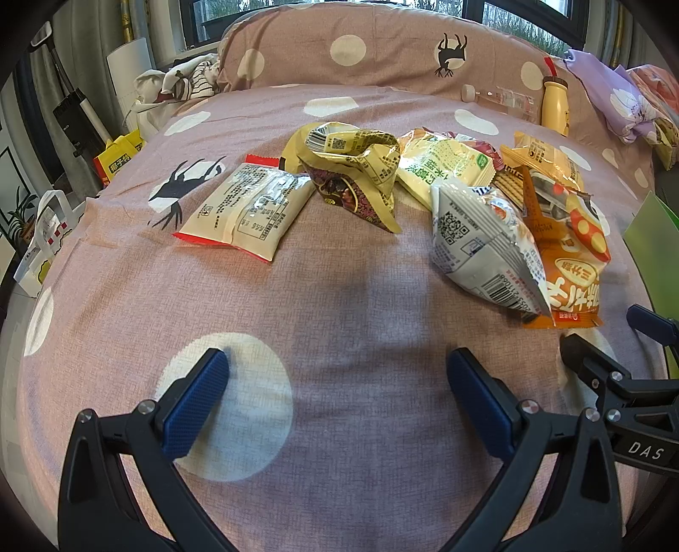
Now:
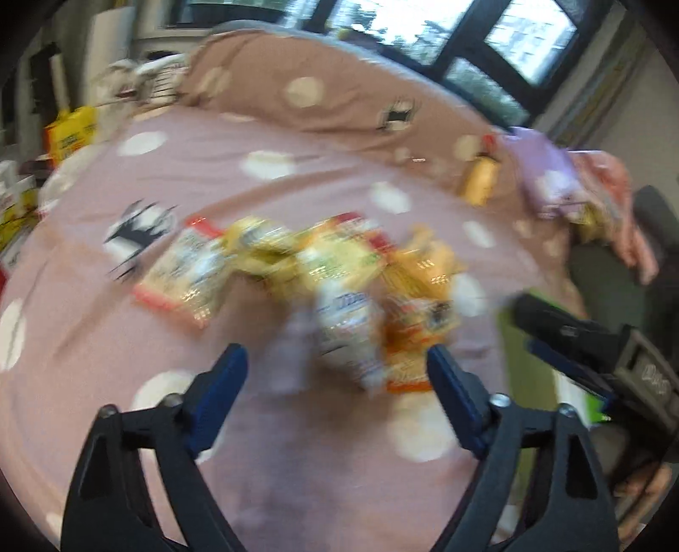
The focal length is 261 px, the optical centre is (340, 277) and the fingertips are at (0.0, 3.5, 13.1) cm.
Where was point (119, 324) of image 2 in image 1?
[155, 275]
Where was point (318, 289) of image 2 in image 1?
[435, 186]
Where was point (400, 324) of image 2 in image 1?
[550, 217]
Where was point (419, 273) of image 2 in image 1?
[545, 167]
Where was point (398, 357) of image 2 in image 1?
[554, 269]
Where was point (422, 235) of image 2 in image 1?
[528, 139]
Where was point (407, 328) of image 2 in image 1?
[562, 219]
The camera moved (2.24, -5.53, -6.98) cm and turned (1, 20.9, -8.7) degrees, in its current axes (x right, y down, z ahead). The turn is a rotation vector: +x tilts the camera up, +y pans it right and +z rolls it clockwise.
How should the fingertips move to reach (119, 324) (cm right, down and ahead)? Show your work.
In image 1: (155, 275)
Lens distortion: too large to triangulate
Estimated depth ≈ 14.8 cm
Right of the camera ≈ -17.4 cm
Down from the camera ≈ 3.6 cm
From the fingertips = (right, down, depth) - fingertips = (-17.4, 3.6, 14.8) - (0.0, 3.5, 13.1) = (-17.4, 0.1, 1.7) cm
Between the fingers? no
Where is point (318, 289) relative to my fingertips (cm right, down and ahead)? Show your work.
In image 1: (435, 186)
Lens distortion: small
With the camera's turn undone = (435, 186) rotated by (-1, -20.9, 8.7) degrees = (347, 204)
Shift in y = 204 - 289 = -85 px
Pixels from centre = 204 - 277 = -73 px
Depth = (focal length × move down - pixels from centre × move ahead) / shift = (261 × (-5.53) - (-73) × (-6.98)) / (-85) = (-1443.33 - 509.54) / (-85) = -1952.87 / (-85) = 23.0 cm
Right of the camera = (x - centre x) × depth / focal length = (318 - 340) × 23.0 / 261 = -1.9 cm
Down from the camera = (y - centre y) × depth / focal length = (289 - 277) × 23.0 / 261 = 1.1 cm
From the fingertips = (right, down, depth) - fingertips = (-1.9, 1.1, 23.0) - (0.0, 3.5, 13.1) = (-1.9, -2.4, 9.9) cm
Between the fingers? no
